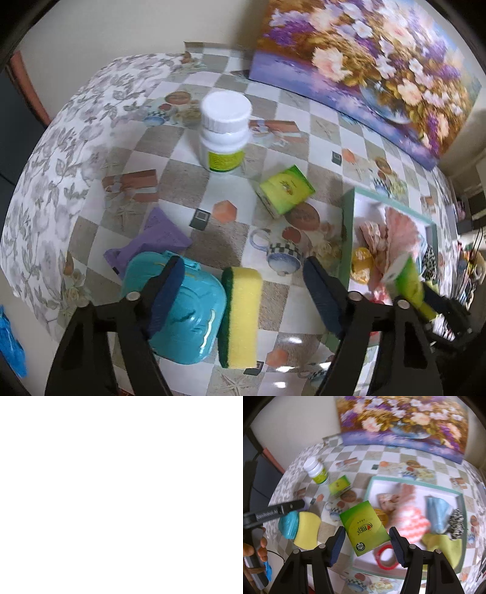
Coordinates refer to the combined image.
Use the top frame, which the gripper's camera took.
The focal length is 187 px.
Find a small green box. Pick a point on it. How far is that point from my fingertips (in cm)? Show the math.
Where the fingertips would meet: pixel (241, 258), depth ≈ 13.1 cm
Small green box: pixel (285, 190), depth ≈ 22.6 cm
Ahead = object depth - fingertip depth = 22.6 - 13.1 = 9.5 cm
Right of the fingertips ≈ 5.4 cm
Down from the fingertips ≈ -5.8 cm
Straight-line distance = sqrt(ahead^2 + right^2 + down^2) = sqrt(9.5^2 + 5.4^2 + (-5.8)^2) = 12.4 cm
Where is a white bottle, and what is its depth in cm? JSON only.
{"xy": [224, 130], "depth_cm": 16.5}
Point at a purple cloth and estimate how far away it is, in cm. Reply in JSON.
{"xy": [151, 240], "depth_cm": 17.6}
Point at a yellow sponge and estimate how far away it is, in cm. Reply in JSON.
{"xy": [241, 316], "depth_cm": 13.3}
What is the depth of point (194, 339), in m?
0.108
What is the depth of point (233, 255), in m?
0.217
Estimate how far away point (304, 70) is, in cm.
28.4
